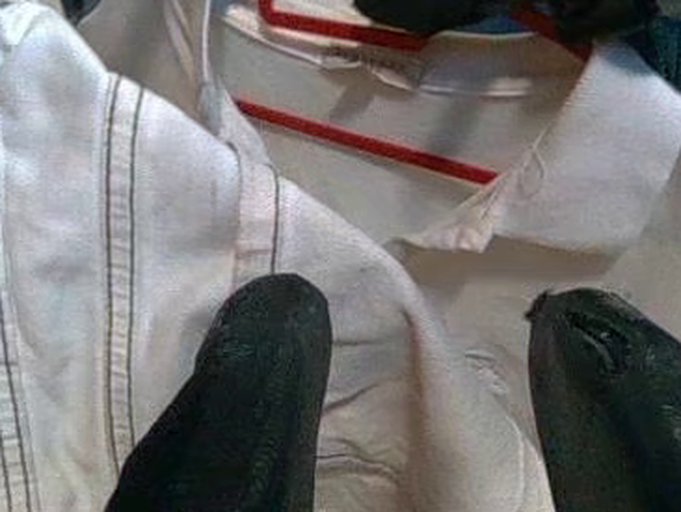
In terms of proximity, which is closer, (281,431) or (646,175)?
(281,431)

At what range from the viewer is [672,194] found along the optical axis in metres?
0.250

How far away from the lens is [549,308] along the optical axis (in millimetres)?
97

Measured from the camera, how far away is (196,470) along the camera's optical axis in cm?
6.6

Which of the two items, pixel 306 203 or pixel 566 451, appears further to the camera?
pixel 306 203

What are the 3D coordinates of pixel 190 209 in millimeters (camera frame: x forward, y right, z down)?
(195, -38, -12)

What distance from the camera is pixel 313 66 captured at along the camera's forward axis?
313 mm

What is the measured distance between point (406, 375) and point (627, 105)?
111 mm

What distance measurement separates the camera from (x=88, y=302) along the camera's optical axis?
0.661 feet

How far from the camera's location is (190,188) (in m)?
0.193

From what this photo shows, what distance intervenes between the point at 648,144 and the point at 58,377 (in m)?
0.190

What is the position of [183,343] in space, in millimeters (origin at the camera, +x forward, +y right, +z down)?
(209, -43, 24)

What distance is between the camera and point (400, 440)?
225 millimetres

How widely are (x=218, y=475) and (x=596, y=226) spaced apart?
0.215 metres

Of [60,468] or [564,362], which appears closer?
[564,362]

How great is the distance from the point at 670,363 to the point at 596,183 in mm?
183

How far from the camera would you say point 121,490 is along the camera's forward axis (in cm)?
6.8

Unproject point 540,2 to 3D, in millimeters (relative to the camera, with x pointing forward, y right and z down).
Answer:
(229, 61, -78)

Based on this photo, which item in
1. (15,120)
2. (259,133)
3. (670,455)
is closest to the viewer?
(670,455)

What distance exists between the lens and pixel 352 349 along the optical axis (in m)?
0.207

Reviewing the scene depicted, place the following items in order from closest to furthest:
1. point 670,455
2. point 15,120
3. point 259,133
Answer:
point 670,455 < point 15,120 < point 259,133

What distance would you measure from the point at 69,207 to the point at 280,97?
15.1 cm
